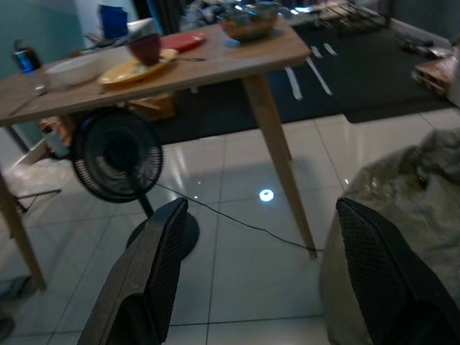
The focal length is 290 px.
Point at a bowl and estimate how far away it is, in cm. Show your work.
Position in the image: (79, 70)
Opposite edges: (50, 79), (98, 63)
Size in pixels = sqrt((98 - 50)**2 + (79 - 63)**2) = 51 px
Actual size ~ 14.2 cm
Depth = focal length * actual size / size in pixels = 290 * 14.2 / 51 = 80.7 cm
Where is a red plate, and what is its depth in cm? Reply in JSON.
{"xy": [182, 42], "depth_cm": 89.3}
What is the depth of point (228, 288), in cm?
97.4
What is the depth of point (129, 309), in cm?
6.4
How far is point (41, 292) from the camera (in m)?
1.118
